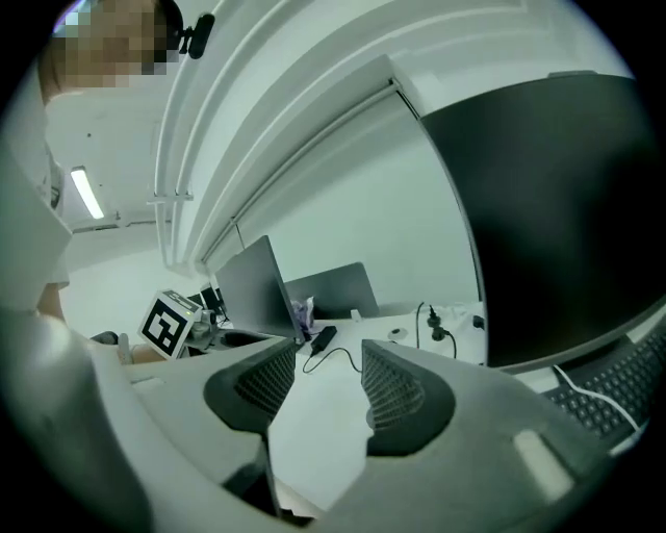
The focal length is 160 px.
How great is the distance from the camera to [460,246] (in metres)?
0.59

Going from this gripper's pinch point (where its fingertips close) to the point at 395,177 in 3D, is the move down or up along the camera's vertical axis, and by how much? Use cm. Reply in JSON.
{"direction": "up", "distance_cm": 45.4}

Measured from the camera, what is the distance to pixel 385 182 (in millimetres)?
696

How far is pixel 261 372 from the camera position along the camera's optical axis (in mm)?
69

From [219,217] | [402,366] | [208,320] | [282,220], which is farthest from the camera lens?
[219,217]

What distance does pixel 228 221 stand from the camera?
4.967 ft

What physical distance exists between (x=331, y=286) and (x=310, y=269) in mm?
432

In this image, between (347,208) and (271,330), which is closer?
(271,330)

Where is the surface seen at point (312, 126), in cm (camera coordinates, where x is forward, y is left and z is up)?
(72.2, 10.3, 76.4)

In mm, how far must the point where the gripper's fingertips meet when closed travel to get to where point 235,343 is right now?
195

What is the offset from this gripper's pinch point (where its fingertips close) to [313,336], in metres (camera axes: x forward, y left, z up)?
(0.544, 0.069, -0.279)

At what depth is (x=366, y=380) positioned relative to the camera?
9.6cm

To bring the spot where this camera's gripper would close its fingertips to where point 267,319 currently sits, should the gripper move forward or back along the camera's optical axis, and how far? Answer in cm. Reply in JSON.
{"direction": "forward", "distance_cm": 37.3}

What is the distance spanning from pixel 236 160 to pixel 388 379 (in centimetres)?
142.6

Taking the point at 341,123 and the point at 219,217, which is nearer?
the point at 341,123

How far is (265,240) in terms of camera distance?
0.41m

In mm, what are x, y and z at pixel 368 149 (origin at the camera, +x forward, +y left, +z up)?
(687, -193, 571)

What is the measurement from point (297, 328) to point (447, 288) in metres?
0.71

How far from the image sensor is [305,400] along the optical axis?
1.063 ft

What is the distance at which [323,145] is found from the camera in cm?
80.4

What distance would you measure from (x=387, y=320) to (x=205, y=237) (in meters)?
2.18

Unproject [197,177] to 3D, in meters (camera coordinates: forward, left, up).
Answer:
(1.183, 1.352, 0.851)

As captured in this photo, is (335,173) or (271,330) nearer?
(271,330)

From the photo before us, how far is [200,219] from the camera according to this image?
1.49 meters

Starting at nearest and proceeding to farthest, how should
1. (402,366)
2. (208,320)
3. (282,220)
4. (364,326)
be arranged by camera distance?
(402,366) < (208,320) < (364,326) < (282,220)

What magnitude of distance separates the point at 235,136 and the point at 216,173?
15.30 inches

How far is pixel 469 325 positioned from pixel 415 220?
1.640ft
